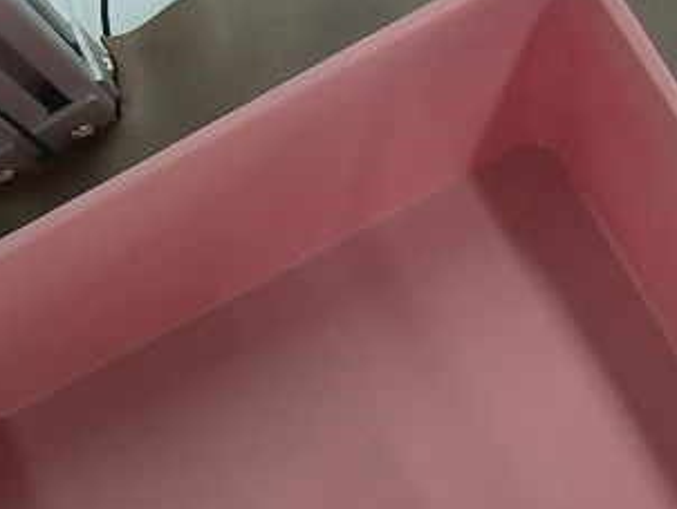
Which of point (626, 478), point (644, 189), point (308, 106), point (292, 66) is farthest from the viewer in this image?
point (292, 66)

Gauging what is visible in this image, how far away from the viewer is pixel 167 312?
34.1 centimetres

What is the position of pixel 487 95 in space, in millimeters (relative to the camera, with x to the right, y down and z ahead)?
(43, -46, 304)

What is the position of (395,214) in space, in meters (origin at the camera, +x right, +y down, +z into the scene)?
(0.019, -0.013, 0.349)

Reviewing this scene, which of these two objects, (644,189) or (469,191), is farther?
(469,191)

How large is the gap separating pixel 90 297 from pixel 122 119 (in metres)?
0.094

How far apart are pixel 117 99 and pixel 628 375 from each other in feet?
0.651

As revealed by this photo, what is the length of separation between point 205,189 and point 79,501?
13.2cm

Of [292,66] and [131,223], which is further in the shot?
[292,66]

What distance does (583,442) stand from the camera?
32.2 cm

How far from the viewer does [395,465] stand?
0.330m

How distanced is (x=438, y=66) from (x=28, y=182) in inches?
6.82

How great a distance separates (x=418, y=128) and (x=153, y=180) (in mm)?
83

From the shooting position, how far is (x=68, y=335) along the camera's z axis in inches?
12.59

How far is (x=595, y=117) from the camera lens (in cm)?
29.5

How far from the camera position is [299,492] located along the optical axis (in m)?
0.333

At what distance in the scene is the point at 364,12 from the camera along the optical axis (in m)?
0.372

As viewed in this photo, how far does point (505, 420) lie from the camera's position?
32.8cm

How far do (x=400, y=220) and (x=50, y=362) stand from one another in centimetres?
12.5

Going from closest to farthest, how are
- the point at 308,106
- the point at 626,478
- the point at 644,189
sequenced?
1. the point at 308,106
2. the point at 644,189
3. the point at 626,478

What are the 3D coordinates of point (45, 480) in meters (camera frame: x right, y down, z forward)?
(-0.100, 0.078, 0.348)

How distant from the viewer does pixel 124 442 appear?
34.7cm

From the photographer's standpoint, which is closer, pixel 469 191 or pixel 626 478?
pixel 626 478
